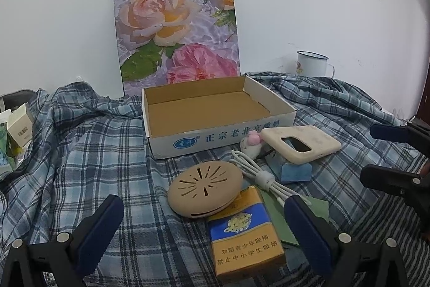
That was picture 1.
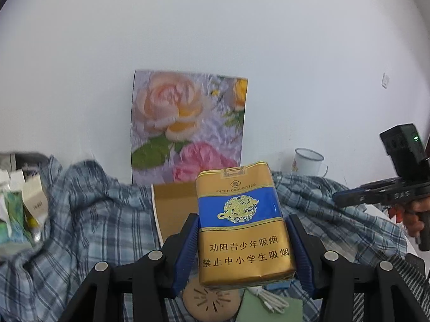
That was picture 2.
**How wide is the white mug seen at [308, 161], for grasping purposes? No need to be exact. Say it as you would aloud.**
nine centimetres

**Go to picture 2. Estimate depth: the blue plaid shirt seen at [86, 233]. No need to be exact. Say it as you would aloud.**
twenty-six centimetres

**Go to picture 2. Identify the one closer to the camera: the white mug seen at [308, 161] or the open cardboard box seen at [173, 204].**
the open cardboard box

